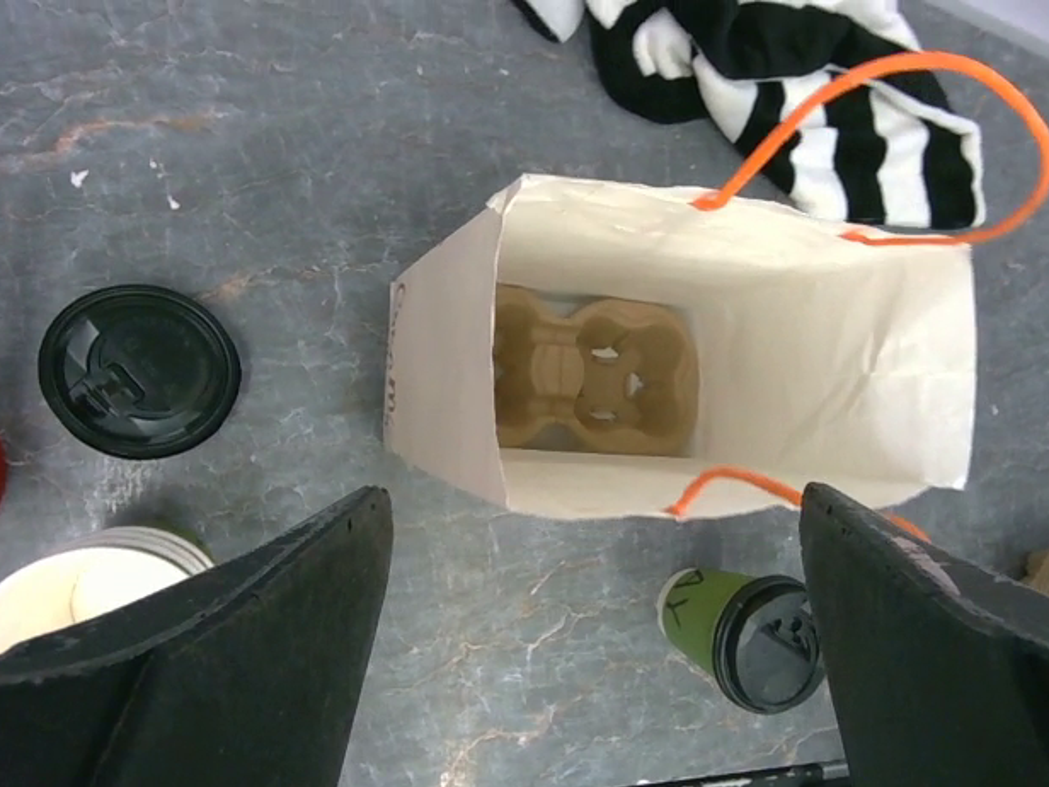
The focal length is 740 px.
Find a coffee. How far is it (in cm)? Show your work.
Position in the image: (746, 631)
Opposite edges: (734, 703), (745, 574)
Size in pixels = sqrt((745 - 734)**2 + (703 - 574)**2) = 129 px
Physical size ~ 8.1 cm
Depth = focal length * physical size / size in pixels = 740 * 8.1 / 129 = 46.5 cm
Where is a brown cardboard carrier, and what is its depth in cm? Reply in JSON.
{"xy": [591, 375], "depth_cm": 53.1}
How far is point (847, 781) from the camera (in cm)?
64.7
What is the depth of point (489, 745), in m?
0.51
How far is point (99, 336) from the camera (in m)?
0.39
